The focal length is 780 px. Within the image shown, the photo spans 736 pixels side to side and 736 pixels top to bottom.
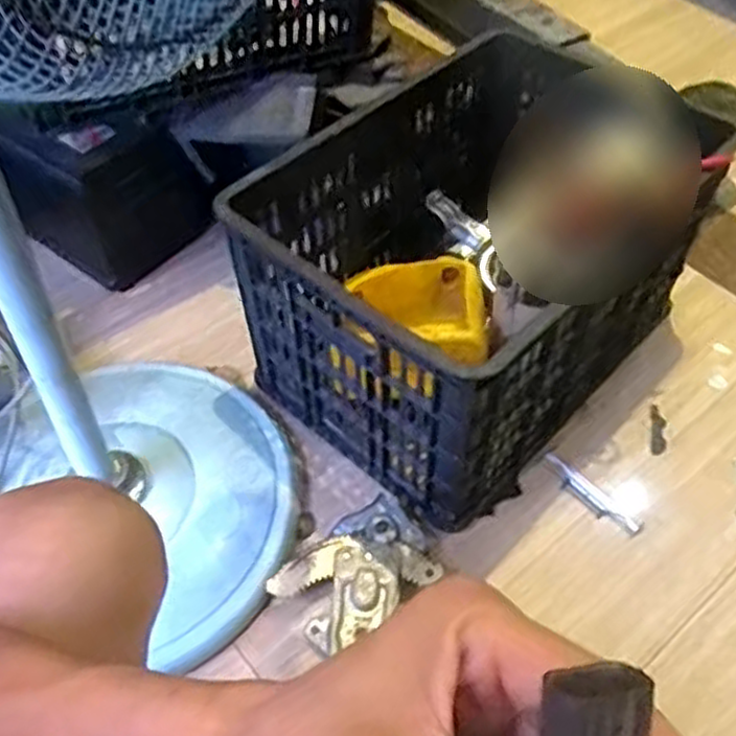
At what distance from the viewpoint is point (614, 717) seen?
15.2 cm

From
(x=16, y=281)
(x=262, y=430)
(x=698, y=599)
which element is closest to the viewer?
(x=16, y=281)

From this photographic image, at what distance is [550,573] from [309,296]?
37.7 cm

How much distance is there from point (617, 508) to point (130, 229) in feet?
2.340

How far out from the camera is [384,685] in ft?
0.618

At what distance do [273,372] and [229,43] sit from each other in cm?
39.7

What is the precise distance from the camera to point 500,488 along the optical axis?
0.854 meters

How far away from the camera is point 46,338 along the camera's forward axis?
0.610 m

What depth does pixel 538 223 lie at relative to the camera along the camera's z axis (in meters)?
0.814

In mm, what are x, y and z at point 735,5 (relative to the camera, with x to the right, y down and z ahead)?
(716, -706, 1514)

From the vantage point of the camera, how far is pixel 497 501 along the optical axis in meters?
0.856

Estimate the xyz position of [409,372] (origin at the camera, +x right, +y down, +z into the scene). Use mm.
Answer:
(37, 4, 689)

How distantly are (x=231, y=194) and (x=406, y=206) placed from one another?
30.3 cm

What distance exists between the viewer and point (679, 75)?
1.387 meters

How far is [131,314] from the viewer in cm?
105.2

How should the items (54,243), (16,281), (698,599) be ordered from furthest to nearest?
1. (54,243)
2. (698,599)
3. (16,281)

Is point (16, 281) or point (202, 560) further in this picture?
point (202, 560)

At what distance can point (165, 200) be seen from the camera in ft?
3.437

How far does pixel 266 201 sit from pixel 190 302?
10.65 inches

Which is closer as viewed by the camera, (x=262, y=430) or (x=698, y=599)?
(x=698, y=599)

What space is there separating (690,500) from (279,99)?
65.8 cm

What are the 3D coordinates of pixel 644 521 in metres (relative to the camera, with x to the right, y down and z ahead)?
(0.297, 0.165, 0.835)

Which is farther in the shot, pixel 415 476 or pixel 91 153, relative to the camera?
pixel 91 153
